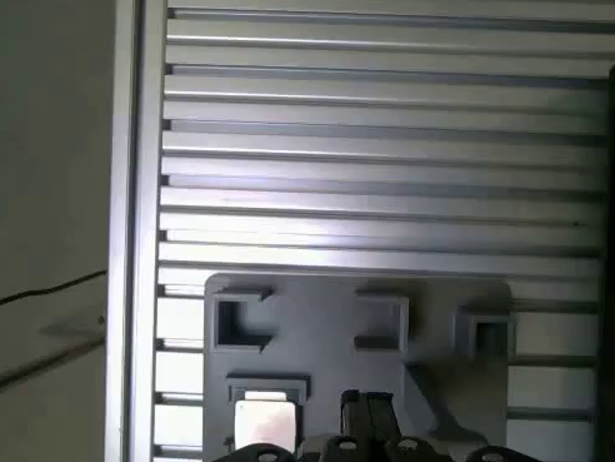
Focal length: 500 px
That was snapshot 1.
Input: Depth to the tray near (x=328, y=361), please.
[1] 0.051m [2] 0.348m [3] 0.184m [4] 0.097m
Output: 2
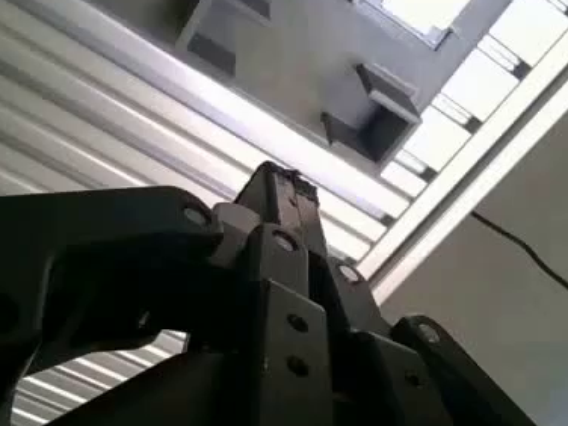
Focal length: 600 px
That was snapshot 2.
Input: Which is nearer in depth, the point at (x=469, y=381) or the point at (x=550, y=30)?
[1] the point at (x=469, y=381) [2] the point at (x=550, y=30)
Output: 1
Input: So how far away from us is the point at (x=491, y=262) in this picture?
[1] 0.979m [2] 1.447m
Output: 2
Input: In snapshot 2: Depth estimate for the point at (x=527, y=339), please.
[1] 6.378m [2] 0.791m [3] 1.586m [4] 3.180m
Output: 3
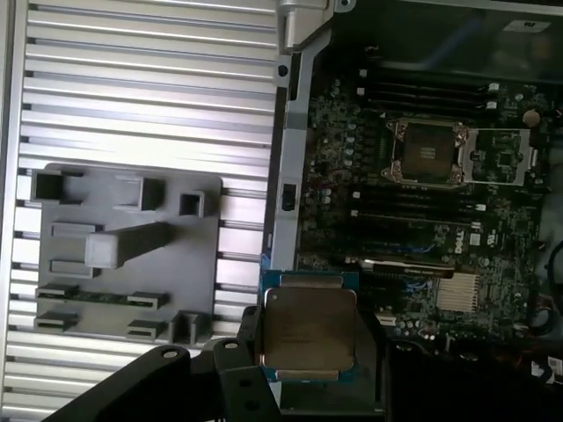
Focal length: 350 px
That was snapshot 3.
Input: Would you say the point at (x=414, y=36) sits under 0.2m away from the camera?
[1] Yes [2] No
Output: 2
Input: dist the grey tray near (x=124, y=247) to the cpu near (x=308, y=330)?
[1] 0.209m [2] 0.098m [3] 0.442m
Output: 1
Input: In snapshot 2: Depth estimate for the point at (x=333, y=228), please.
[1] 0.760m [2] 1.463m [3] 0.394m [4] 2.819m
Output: 3
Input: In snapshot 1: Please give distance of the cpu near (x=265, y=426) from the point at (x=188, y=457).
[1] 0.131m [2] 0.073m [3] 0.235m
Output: 2
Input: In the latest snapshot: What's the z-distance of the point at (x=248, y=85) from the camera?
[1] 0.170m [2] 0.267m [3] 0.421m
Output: 3
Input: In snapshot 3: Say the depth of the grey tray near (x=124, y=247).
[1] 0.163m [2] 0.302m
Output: 2
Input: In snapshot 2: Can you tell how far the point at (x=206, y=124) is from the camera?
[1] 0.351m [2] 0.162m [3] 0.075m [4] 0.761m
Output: 1
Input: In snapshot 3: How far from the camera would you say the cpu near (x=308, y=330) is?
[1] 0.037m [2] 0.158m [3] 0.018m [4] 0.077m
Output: 2
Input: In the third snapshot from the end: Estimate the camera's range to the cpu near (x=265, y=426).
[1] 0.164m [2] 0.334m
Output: 2
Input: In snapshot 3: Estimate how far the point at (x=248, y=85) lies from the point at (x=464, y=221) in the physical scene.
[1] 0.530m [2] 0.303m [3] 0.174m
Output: 2
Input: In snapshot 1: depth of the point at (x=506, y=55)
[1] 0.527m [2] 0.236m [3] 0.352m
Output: 3
